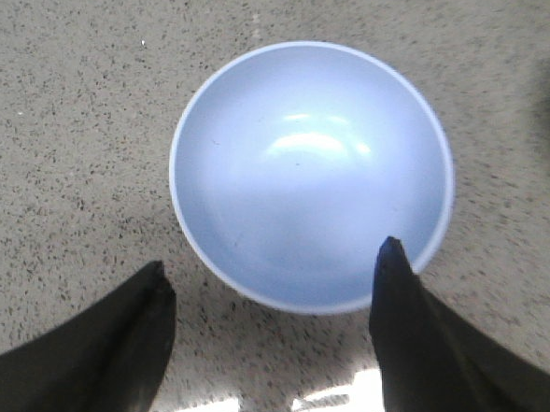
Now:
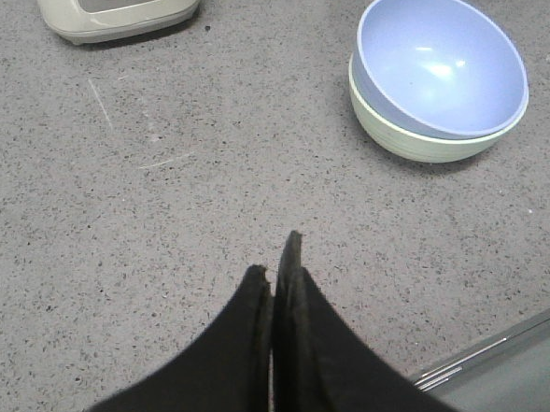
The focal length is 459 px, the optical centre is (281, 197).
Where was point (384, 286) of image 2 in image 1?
out of view
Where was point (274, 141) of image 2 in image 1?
hidden
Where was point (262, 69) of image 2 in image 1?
[437, 18]
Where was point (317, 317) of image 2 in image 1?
on the gripper
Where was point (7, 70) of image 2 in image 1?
out of view
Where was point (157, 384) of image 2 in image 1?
on the gripper
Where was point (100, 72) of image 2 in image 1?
out of view
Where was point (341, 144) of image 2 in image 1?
[531, 163]
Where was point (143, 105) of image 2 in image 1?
hidden
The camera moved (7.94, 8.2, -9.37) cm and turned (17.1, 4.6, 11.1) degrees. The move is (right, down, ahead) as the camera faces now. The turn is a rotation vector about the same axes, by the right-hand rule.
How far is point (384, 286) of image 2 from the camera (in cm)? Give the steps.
Match in image 1: out of view, so can't triangulate
Estimated depth ~ 31.4 cm
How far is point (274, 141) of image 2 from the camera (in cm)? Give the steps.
Match in image 1: hidden, so can't triangulate
Estimated depth ~ 38.3 cm
